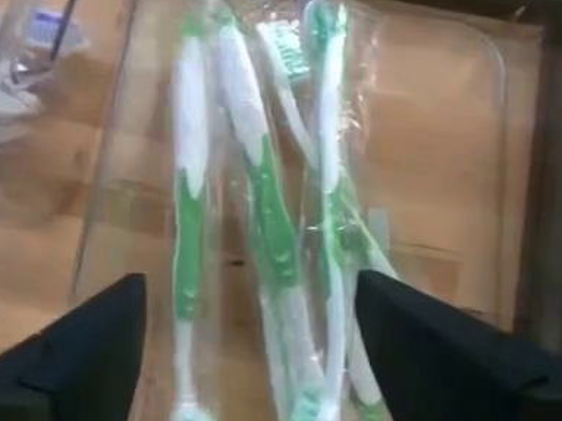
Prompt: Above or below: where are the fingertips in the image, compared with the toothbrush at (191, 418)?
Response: Above.

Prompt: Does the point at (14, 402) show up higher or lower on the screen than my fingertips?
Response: Lower.

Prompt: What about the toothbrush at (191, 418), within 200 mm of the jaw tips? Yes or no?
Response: Yes.

